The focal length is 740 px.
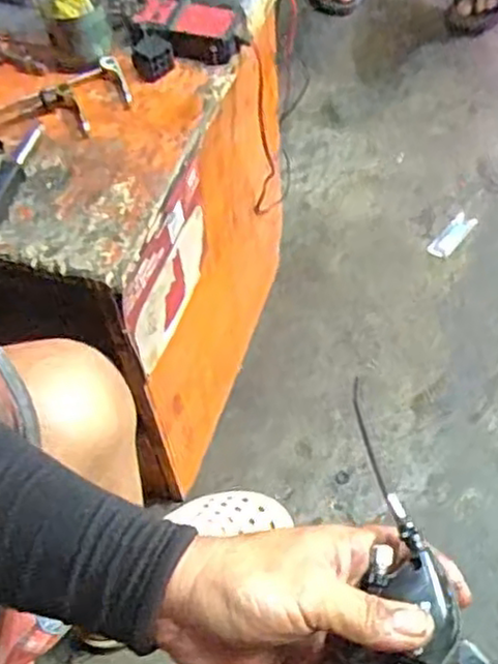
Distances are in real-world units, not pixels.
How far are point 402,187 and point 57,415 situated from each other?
3.162 ft

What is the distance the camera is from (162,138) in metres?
0.705

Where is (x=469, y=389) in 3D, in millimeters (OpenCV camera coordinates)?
(324, 84, 1071)

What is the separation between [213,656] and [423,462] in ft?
2.327

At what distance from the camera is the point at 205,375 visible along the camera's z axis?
936 mm

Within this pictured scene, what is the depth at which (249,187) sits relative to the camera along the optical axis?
961mm

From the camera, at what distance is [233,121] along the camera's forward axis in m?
0.837

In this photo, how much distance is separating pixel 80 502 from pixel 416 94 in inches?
49.20

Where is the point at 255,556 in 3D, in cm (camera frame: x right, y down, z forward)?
(0.3, 11.0, 35.5)

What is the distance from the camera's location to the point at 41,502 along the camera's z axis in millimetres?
385

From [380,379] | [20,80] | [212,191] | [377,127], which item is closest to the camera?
[20,80]

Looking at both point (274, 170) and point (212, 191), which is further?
point (274, 170)

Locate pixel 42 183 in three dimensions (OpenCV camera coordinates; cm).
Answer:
(-18.1, -12.9, 68.6)

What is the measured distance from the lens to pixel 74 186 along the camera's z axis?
26.84 inches

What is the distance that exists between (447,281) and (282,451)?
0.390 meters

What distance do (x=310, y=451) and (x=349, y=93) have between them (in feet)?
2.431

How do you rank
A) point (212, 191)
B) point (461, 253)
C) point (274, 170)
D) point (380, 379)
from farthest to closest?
point (461, 253) > point (380, 379) > point (274, 170) > point (212, 191)

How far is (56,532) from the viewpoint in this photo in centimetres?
38.0

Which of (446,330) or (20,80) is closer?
(20,80)

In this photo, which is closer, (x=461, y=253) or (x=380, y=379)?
(x=380, y=379)

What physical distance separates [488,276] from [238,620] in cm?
97.0

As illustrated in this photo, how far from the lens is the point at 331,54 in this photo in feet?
5.433

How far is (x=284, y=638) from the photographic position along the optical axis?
0.345 metres
